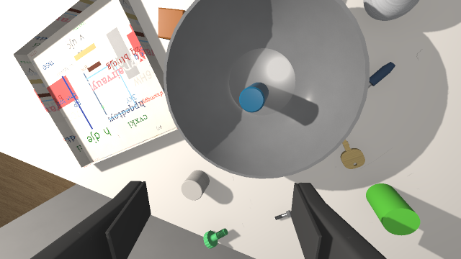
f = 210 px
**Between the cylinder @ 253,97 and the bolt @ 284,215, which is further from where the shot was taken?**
the bolt

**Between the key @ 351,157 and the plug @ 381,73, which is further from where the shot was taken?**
the key

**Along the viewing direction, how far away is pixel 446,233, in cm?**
25.2 cm

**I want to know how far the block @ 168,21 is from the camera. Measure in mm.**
228 mm

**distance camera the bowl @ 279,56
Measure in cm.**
23.6 cm

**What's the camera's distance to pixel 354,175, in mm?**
258 mm

